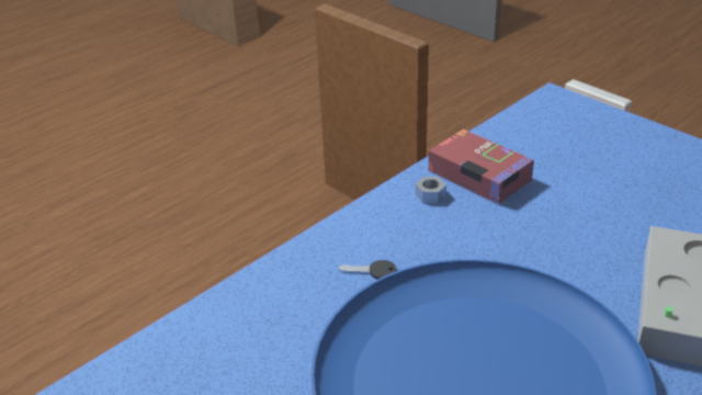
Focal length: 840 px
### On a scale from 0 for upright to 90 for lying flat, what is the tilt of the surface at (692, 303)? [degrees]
90

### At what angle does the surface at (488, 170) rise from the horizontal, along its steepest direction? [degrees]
1

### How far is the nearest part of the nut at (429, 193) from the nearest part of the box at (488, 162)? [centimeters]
1.6

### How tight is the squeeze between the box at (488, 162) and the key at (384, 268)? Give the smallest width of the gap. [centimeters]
13.2

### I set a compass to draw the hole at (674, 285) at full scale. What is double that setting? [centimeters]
2.5

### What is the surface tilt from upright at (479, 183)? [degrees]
0

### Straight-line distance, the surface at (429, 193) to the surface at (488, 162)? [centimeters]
6.7

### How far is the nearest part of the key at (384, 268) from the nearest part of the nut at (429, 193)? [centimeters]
9.4

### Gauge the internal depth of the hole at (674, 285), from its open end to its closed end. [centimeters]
0.3

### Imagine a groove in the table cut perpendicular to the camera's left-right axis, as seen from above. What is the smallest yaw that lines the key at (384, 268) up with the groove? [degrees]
74

